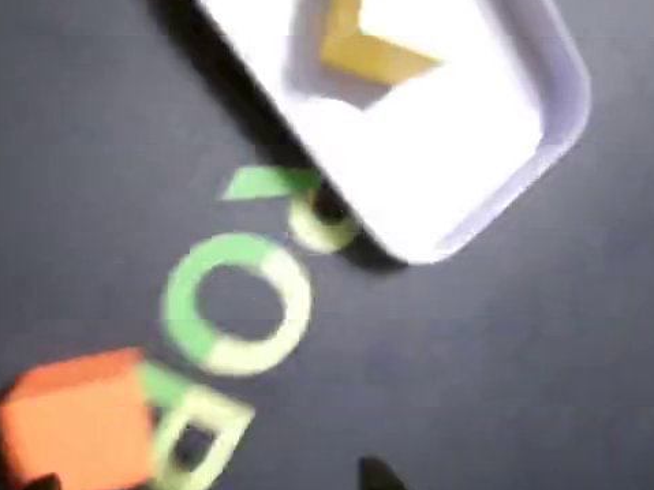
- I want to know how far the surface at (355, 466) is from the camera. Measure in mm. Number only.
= 154
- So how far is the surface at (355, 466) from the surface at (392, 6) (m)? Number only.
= 0.135
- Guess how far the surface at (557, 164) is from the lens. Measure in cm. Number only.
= 17.4
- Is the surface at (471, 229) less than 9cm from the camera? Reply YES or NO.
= NO
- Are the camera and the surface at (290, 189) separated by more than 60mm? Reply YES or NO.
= YES
